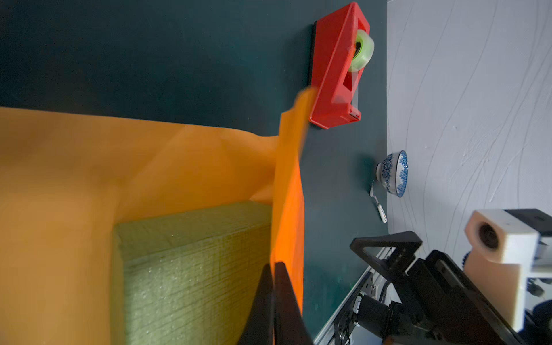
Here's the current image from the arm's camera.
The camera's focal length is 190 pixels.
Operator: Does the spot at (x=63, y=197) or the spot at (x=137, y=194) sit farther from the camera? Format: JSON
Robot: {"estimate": "spot at (x=137, y=194)"}
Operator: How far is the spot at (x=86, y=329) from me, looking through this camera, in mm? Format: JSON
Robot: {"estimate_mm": 135}
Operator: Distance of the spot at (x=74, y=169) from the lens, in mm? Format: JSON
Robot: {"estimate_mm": 127}
